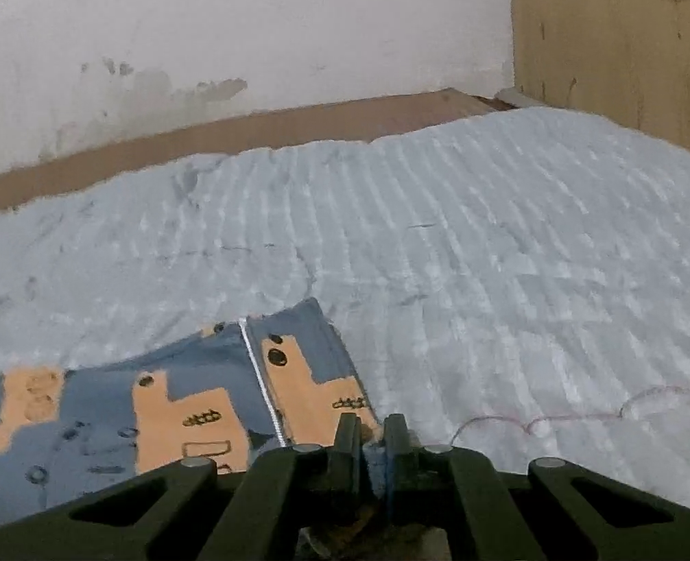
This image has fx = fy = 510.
* **the spot at (559, 36) camera range:** 98.4 cm
* **the spot at (328, 396) vs the spot at (365, 294) farther:** The spot at (365, 294)
* **the spot at (470, 234) vs the spot at (591, 14) closest:** The spot at (470, 234)
* **distance from the spot at (365, 294) to the spot at (322, 376):** 8.7 cm
* **camera range to the spot at (322, 376):** 17.8 cm
* **depth of the spot at (623, 337):** 19.7 cm
